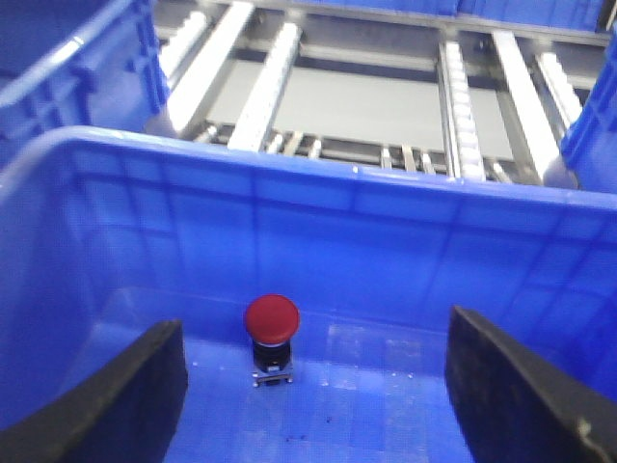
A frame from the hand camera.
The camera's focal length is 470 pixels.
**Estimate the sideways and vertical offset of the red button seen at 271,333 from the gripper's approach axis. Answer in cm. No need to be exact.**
Shift 3cm left and 11cm down.

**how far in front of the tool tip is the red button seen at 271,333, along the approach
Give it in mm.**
178mm.

